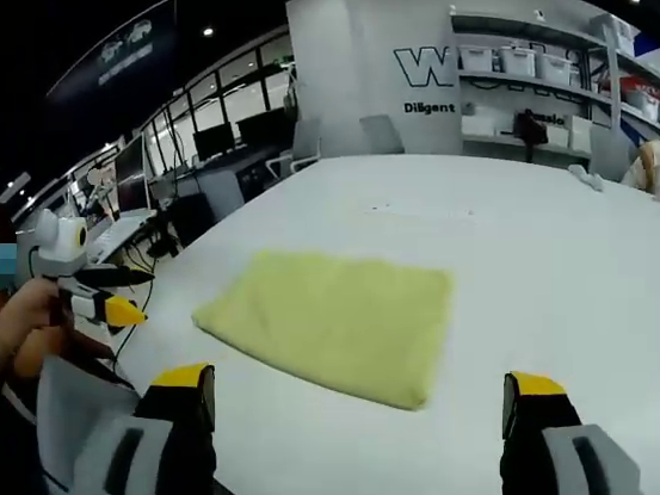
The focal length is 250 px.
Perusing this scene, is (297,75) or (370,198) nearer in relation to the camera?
(370,198)

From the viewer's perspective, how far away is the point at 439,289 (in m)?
0.32

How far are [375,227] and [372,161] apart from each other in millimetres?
599

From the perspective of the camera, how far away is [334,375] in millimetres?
248

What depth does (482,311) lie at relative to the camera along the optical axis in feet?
0.88

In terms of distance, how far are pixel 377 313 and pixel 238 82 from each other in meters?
4.49

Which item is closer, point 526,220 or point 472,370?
point 472,370

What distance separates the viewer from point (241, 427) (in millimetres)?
206

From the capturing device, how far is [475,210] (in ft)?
1.63

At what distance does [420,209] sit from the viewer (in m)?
0.55

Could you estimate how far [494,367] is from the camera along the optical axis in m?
0.20

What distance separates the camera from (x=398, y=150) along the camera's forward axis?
2.00 metres

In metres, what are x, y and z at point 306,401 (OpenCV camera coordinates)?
(-0.028, 0.159, 0.226)

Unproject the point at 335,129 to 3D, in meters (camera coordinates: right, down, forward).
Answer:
(0.042, -1.275, 2.505)

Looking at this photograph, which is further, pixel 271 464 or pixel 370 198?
pixel 370 198

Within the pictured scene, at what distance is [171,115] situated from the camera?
14.067 feet

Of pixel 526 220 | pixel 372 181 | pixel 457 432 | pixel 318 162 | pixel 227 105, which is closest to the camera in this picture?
pixel 457 432

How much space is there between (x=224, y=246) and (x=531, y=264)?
2.131 ft

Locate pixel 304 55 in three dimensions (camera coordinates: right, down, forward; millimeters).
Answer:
(-330, -2096, 2150)

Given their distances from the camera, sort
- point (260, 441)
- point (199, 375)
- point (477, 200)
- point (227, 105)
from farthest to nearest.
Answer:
point (227, 105)
point (477, 200)
point (260, 441)
point (199, 375)

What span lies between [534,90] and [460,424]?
291.2 cm

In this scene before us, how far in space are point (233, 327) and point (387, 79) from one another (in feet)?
8.99

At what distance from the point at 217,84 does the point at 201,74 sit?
0.50 meters
